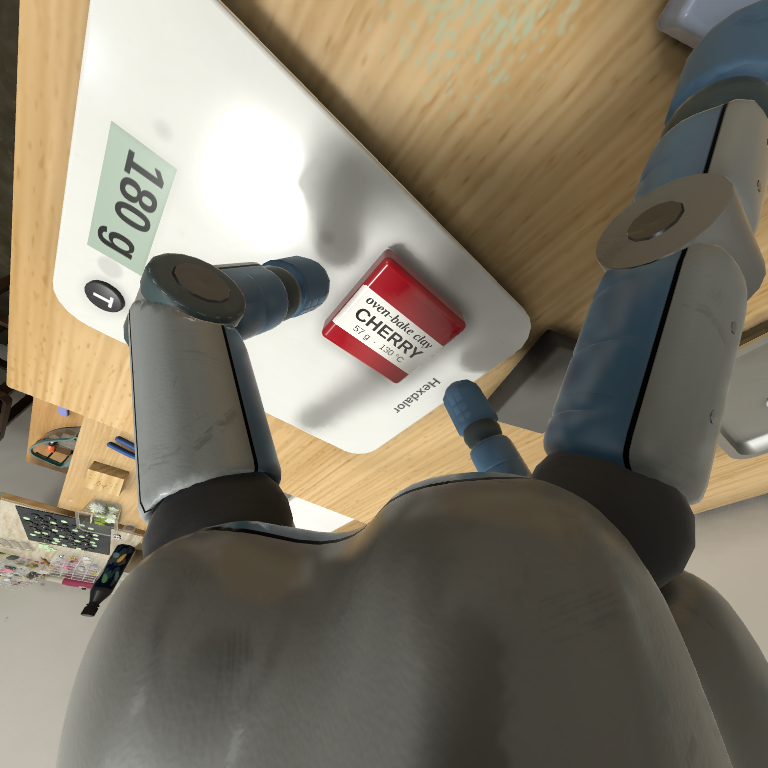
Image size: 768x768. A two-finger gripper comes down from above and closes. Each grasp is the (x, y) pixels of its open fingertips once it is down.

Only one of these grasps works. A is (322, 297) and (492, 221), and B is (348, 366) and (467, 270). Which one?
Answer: B

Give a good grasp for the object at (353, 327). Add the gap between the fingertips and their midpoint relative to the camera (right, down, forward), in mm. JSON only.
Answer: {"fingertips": [[333, 272], [441, 356]], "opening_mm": 77, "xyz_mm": [5, -35, 172]}

